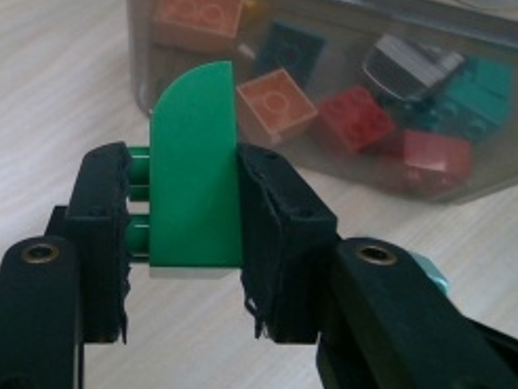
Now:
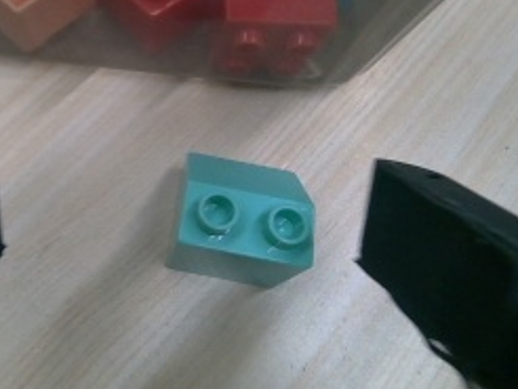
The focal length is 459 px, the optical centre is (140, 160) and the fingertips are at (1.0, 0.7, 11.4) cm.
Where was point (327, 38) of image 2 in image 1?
[458, 181]
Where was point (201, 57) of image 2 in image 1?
[368, 173]
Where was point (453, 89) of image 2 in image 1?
out of view
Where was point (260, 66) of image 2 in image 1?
[411, 188]
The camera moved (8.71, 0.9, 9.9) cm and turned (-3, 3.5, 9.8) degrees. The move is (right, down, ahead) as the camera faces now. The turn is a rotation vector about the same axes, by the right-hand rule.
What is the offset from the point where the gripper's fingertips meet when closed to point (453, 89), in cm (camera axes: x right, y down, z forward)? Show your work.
Match in image 1: out of view, so can't triangulate
Depth by eye ≈ 16.3 cm
Right of the camera = (x − centre x) × depth / focal length = (453 − 140) × 16.3 / 459 = 11.1 cm
Down from the camera = (y − centre y) × depth / focal length = (89 − 160) × 16.3 / 459 = -2.5 cm
Offset = (right, down, depth) − fingertips = (11.1, -2.5, 16.3) − (1.0, 0.7, 11.4) = (10.1, -3.2, 4.9) cm
Would closing now pinch that exact spot? no
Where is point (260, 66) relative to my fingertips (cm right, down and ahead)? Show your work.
Match in image 1: (411, 188)
Lens distortion: small
With the camera's turn undone = (411, 188) rotated by (3, -3.5, -9.8) degrees = (374, 121)
Parallax in x = 374 − 260 = 114 px
Pixels from centre = 374 − 140 = 234 px
Depth = (focal length × move right − pixels from centre × move ahead) / parallax = (459 × 8.71 − 234 × 9.9) / 114 = (3997.89 − 2316.6) / 114 = 1681.29 / 114 = 14.7 cm
Right of the camera = (x − centre x) × depth / focal length = (260 − 140) × 14.7 / 459 = 3.8 cm
Down from the camera = (y − centre y) × depth / focal length = (66 − 160) × 14.7 / 459 = -3.0 cm
Offset = (right, down, depth) − fingertips = (3.8, -3.0, 14.7) − (1.0, 0.7, 11.4) = (2.8, -3.7, 3.3) cm
Would closing now pinch that exact spot? no
